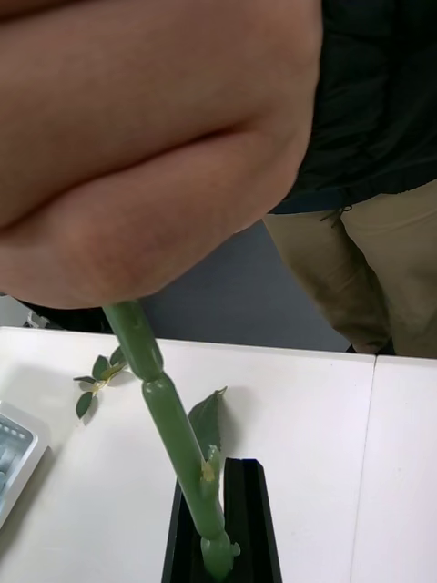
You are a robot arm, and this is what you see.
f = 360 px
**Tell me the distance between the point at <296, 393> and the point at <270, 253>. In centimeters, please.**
About 129.2 centimeters

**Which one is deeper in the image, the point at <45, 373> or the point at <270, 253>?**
The point at <270, 253>

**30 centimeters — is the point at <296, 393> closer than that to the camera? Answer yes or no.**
No

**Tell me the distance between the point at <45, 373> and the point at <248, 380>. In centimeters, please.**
About 42.0 centimeters

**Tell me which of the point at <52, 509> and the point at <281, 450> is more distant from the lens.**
The point at <52, 509>

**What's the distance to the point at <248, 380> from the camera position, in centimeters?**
About 46.5 centimeters

